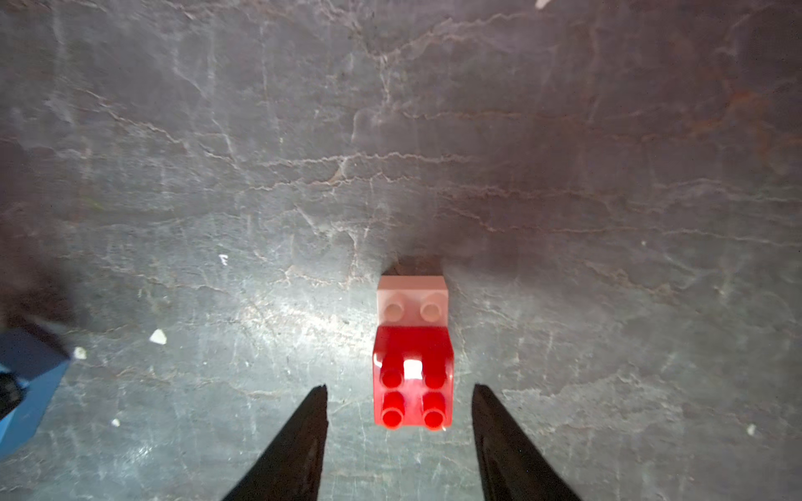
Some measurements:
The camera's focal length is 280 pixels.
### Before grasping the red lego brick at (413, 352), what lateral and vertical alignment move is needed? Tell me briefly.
Move 0.6 centimetres right and 0.4 centimetres up.

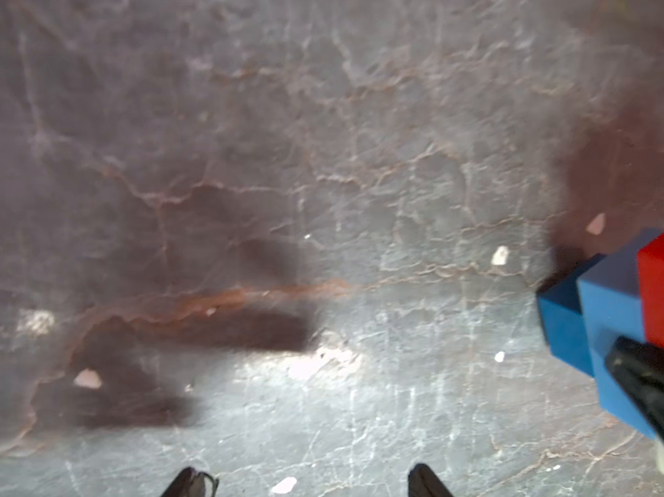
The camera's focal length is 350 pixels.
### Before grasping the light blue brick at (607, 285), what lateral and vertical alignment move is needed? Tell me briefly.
Move 9.6 centimetres right and 3.9 centimetres up.

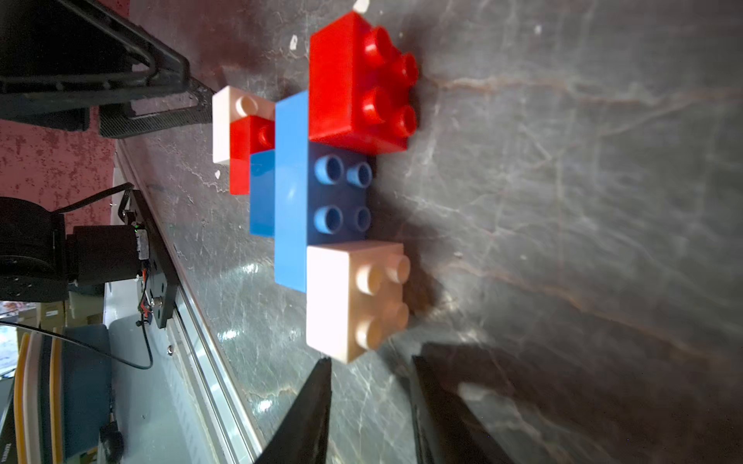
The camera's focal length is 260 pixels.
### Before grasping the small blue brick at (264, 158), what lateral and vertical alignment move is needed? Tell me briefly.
Move 4.3 centimetres left and 6.4 centimetres up.

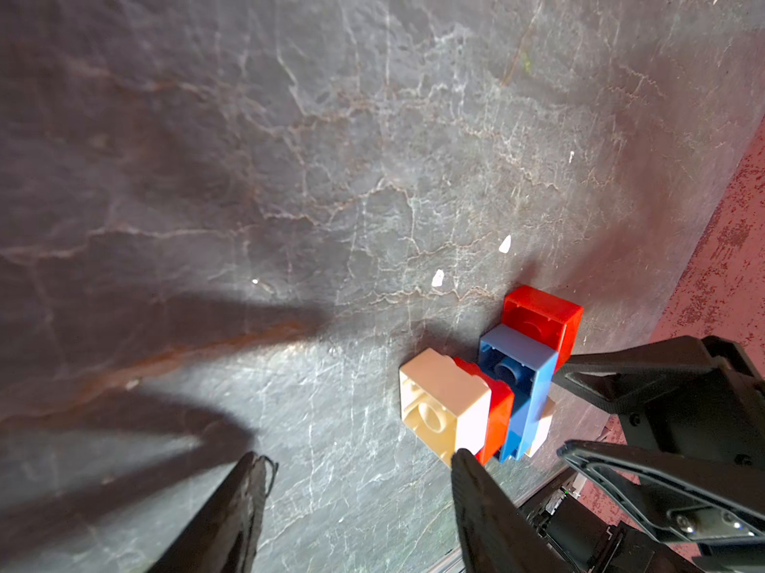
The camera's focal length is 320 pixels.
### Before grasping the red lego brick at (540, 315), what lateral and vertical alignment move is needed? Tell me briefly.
Move 9.2 centimetres right and 0.2 centimetres up.

